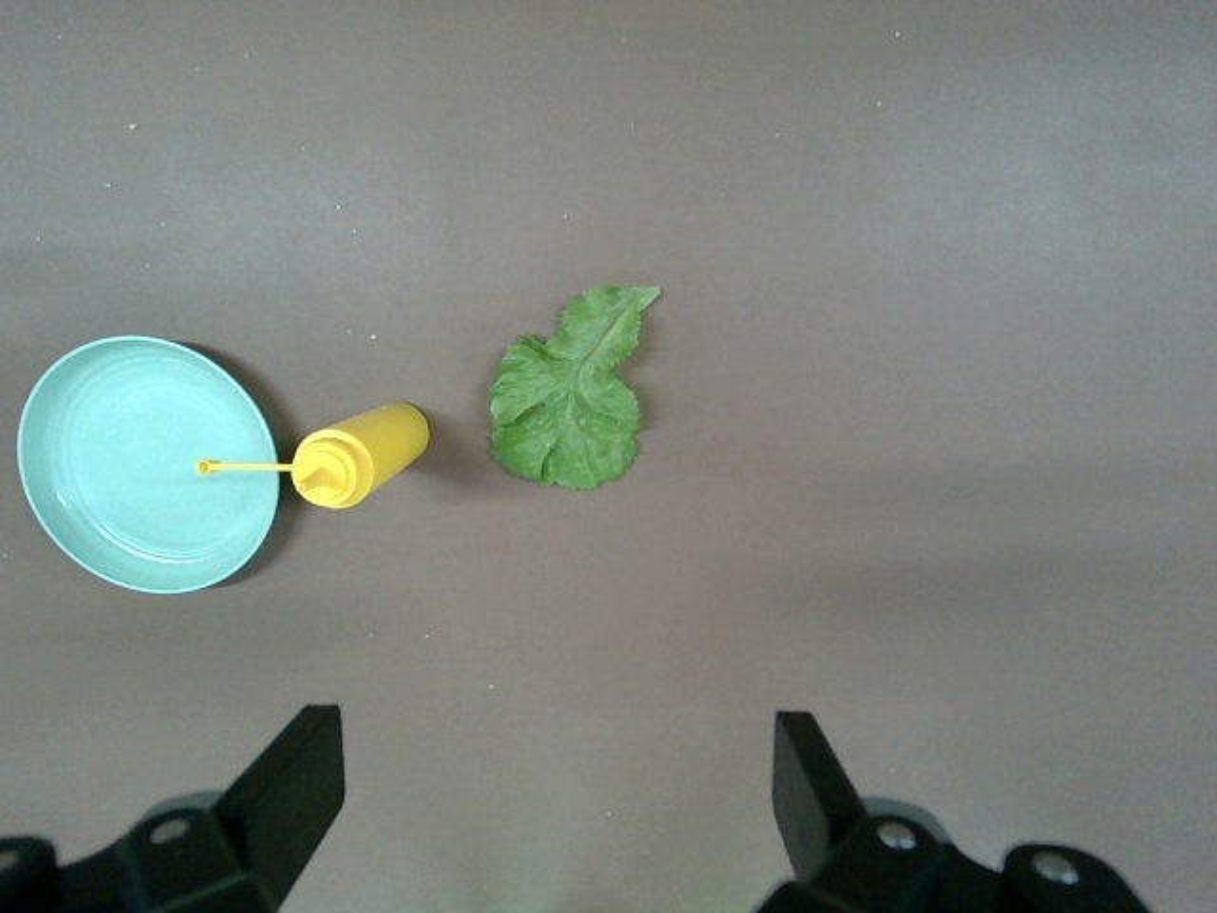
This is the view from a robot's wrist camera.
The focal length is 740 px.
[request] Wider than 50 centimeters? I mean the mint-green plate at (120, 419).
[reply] No.
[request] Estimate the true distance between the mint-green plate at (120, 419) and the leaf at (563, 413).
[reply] Approx. 34.4 centimeters.
